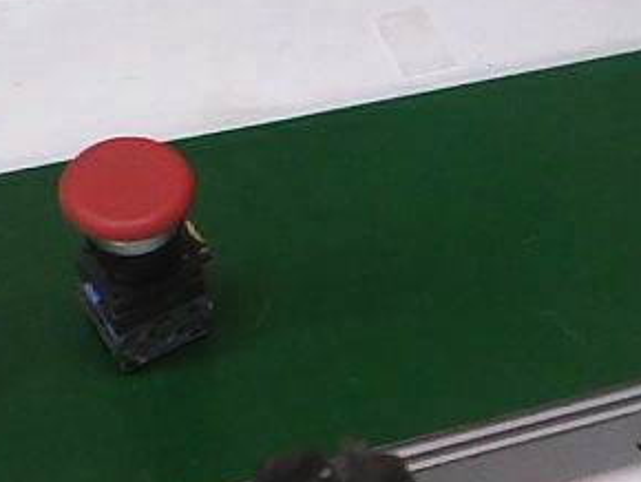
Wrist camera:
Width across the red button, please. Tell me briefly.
Something like 1.5 in.
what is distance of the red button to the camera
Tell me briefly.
12.4 in, roughly.
